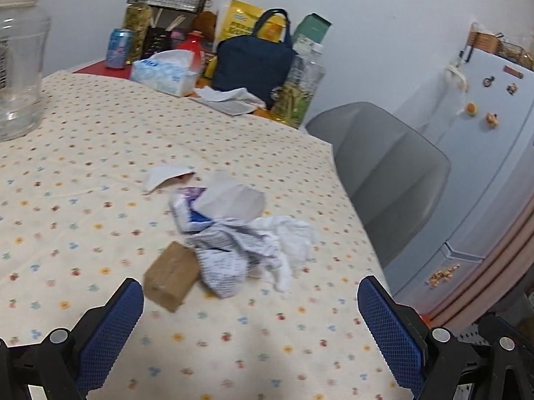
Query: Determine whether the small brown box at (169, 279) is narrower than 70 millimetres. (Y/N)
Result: Y
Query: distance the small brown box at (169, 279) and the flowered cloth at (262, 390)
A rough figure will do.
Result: ~107 millimetres
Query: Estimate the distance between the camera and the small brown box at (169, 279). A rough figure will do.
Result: ~183 millimetres
